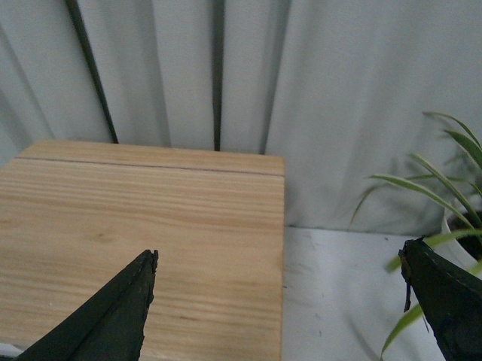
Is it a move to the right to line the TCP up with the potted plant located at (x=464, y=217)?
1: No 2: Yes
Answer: 2
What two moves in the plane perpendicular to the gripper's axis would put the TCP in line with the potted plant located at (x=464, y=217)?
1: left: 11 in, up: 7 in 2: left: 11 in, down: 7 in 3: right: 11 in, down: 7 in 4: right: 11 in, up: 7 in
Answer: 3
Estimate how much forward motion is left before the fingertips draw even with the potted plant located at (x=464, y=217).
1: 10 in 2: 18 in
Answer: 1
